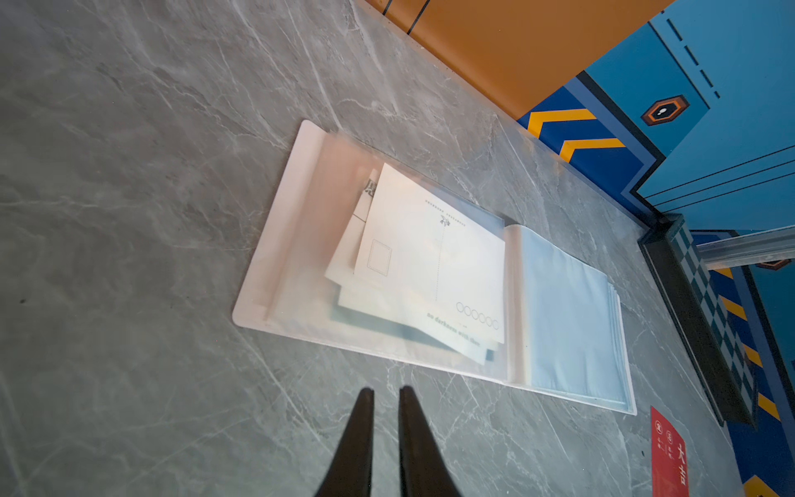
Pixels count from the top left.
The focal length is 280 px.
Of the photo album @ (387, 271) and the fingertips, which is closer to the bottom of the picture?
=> the fingertips
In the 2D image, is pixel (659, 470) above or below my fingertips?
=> below
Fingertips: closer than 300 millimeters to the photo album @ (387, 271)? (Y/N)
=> Y
